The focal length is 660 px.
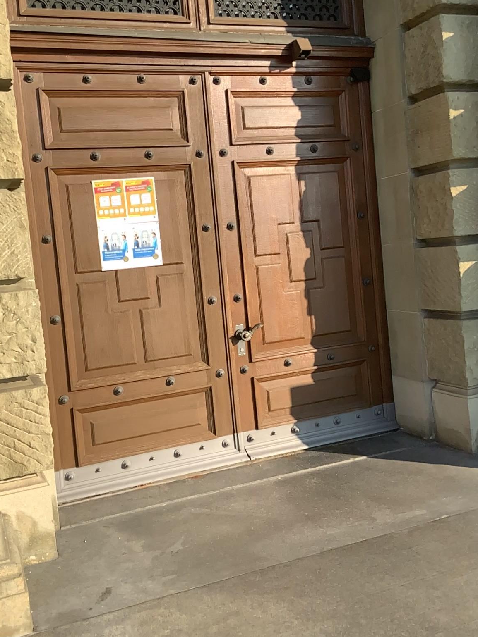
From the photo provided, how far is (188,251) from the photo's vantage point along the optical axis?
4599mm

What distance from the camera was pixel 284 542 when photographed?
136 inches

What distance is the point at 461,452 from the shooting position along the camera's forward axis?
4641 millimetres

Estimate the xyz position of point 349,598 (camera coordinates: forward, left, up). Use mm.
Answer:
(2907, -470, -1191)

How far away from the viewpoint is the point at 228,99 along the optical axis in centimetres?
455

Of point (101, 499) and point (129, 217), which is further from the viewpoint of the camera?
point (129, 217)

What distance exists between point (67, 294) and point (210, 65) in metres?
1.87

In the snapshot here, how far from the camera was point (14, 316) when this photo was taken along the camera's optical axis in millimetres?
3365

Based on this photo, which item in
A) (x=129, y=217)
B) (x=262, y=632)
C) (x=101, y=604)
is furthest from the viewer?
(x=129, y=217)

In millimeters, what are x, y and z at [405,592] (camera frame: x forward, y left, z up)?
(2926, -711, -1169)

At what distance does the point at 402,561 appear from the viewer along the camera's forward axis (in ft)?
10.5

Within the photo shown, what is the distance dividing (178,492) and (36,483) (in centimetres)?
103

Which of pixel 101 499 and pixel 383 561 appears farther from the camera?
pixel 101 499

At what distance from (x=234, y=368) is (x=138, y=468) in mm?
957

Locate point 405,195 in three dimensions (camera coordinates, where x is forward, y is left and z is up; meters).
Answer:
(4.84, -1.22, 0.91)

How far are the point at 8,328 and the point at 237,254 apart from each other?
187cm

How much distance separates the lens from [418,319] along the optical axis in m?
4.88

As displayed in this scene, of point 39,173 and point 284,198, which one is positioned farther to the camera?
point 284,198

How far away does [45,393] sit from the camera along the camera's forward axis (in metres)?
3.52

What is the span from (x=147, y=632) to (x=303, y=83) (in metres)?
3.70

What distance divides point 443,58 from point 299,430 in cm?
281

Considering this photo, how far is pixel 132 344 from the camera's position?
14.8 ft

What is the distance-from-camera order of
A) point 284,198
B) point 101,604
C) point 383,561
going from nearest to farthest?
point 101,604 → point 383,561 → point 284,198
